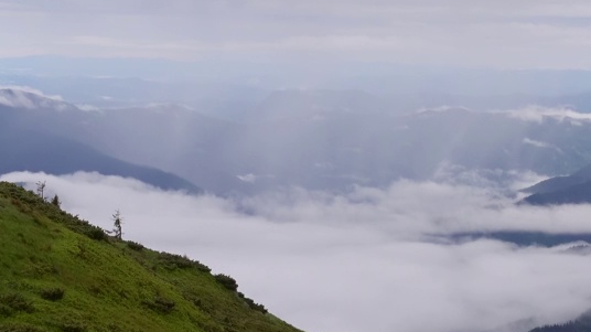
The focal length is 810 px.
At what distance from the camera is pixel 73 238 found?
41.9 meters

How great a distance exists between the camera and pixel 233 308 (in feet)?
191

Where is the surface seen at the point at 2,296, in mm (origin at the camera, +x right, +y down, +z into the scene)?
(-11276, 5021, 31062)

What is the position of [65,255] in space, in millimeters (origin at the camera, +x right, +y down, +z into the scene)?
(-11007, 4288, 38583)

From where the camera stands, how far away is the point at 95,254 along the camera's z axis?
4147 cm

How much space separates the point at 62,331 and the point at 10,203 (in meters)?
13.6

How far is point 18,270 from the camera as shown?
115ft

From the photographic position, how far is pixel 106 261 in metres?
41.5

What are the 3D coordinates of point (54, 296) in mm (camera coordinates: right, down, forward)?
(-10001, 5410, 33483)

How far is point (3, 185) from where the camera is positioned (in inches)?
1885

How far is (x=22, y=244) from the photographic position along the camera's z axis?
122 feet

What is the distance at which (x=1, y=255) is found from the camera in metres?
35.3

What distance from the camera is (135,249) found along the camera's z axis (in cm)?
6140
